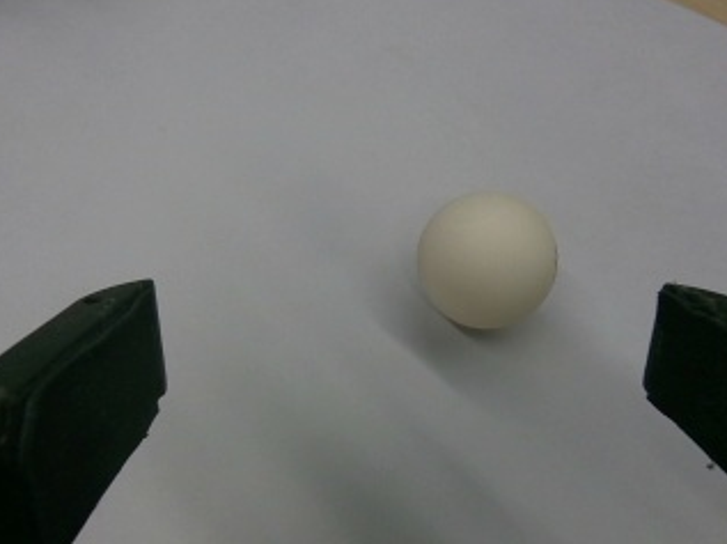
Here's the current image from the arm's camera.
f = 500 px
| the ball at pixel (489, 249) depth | 13.0 cm |
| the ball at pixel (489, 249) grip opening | 3.7 cm |
